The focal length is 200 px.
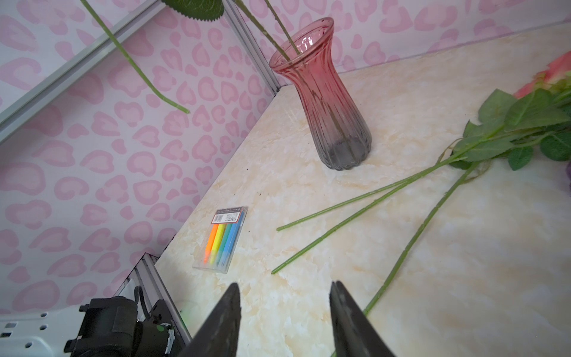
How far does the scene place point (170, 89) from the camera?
59.9cm

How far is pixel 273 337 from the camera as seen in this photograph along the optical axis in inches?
11.38

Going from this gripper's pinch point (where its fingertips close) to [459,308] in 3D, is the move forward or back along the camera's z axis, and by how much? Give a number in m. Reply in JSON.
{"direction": "forward", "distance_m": 0.114}

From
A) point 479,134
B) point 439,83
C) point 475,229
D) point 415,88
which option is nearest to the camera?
point 475,229

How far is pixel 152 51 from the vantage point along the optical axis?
55.4cm

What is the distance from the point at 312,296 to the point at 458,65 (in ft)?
1.58

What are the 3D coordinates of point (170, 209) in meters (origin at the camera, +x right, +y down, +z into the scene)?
(-0.368, 0.093, 0.647)

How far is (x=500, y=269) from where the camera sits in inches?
8.19

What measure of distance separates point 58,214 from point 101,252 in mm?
134

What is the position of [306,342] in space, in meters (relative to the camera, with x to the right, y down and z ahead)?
(0.030, 0.202, 0.263)

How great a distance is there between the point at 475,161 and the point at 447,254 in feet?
0.41

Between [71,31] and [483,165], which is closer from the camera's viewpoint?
[483,165]

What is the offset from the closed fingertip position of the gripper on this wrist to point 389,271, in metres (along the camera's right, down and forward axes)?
(0.138, 0.062, 0.165)

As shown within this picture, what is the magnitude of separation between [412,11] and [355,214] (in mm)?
445

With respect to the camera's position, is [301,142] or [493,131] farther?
[301,142]

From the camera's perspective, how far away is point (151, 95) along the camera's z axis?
1.868 ft

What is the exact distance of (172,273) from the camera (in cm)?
49.2

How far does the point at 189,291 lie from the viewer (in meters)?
0.43

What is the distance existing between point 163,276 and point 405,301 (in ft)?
1.74

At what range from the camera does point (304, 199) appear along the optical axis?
402mm

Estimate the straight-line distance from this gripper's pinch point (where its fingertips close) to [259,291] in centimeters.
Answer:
28.1

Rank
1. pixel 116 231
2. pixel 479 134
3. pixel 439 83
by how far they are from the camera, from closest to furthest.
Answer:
1. pixel 479 134
2. pixel 439 83
3. pixel 116 231

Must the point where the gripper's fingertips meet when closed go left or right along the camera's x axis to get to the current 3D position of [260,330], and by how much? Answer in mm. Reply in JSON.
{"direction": "left", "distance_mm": 34}

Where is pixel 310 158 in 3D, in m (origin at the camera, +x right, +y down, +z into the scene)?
(0.062, -0.045, 0.462)

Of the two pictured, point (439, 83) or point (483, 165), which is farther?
point (439, 83)

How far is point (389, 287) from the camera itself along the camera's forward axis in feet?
0.82

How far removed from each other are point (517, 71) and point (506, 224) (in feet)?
0.84
